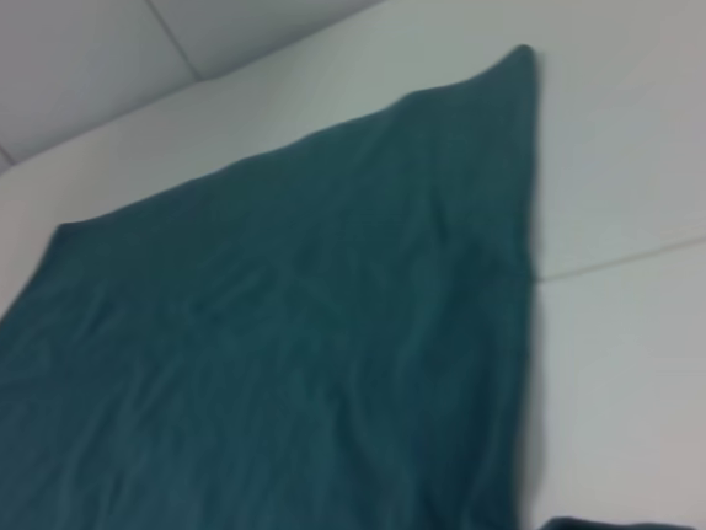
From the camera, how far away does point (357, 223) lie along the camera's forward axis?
0.528m

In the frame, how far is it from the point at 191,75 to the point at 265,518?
0.779 metres

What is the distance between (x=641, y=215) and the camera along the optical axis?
393 mm

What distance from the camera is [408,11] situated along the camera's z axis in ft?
2.686

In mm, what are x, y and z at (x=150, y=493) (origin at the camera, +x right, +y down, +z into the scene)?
(-111, 126, 413)

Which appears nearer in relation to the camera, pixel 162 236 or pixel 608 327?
pixel 608 327

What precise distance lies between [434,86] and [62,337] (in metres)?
0.379

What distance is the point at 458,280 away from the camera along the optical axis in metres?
0.422

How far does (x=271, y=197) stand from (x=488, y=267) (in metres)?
0.264

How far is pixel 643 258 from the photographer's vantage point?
14.50 inches

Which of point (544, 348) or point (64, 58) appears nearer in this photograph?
point (544, 348)

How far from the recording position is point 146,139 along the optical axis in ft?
3.088

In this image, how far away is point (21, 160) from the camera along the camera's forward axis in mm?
1174

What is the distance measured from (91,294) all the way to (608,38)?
18.63 inches

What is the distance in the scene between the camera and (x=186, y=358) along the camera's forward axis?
1.651ft

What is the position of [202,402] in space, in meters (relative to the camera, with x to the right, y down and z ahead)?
(-0.092, 0.084, 0.455)

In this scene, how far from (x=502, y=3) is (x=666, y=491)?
1.799 ft

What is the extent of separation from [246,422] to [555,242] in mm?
198

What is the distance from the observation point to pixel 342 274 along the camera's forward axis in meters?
0.488

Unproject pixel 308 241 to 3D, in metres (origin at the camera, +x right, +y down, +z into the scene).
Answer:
(-0.033, -0.017, 0.543)

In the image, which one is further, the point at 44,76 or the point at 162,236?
the point at 44,76

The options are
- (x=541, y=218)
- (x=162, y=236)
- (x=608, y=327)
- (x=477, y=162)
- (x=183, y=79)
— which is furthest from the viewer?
(x=183, y=79)

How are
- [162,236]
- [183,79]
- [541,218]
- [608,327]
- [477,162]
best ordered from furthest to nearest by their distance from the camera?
[183,79] → [162,236] → [477,162] → [541,218] → [608,327]
